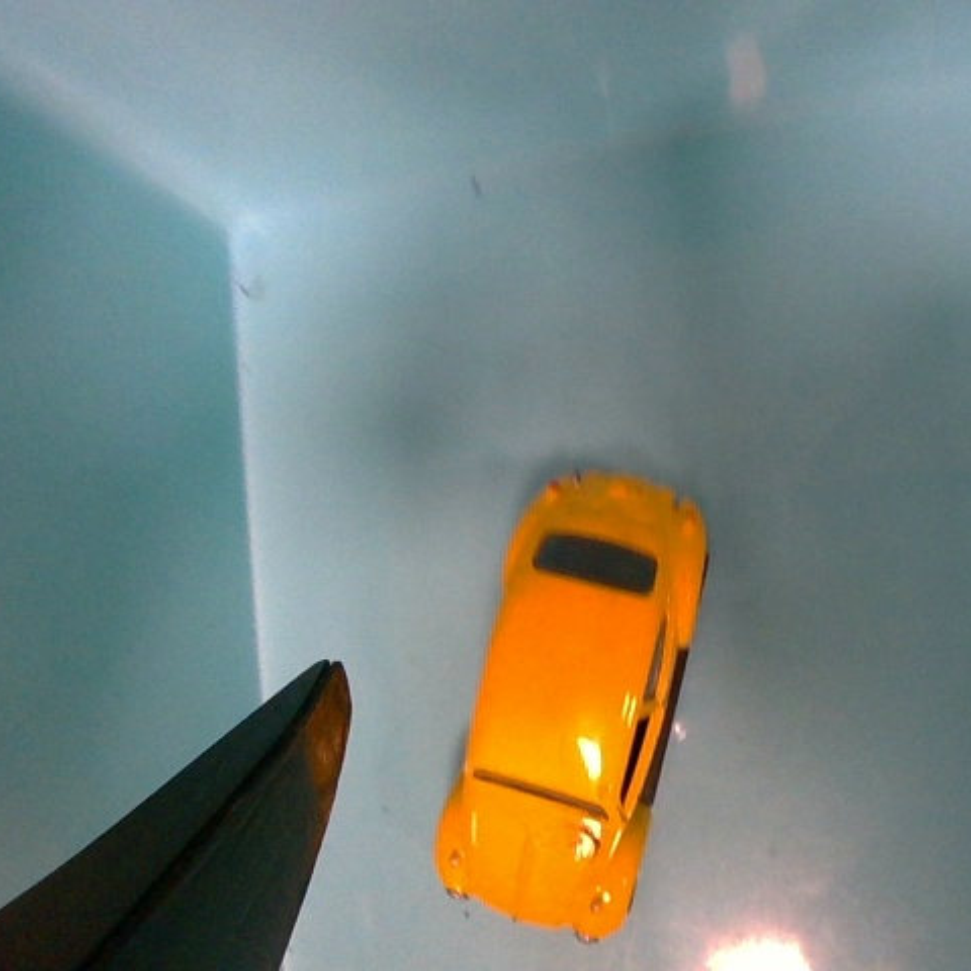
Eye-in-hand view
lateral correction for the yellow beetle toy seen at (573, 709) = left
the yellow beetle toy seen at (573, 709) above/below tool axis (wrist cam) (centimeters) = down by 4.5
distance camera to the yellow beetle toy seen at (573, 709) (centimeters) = 15.7
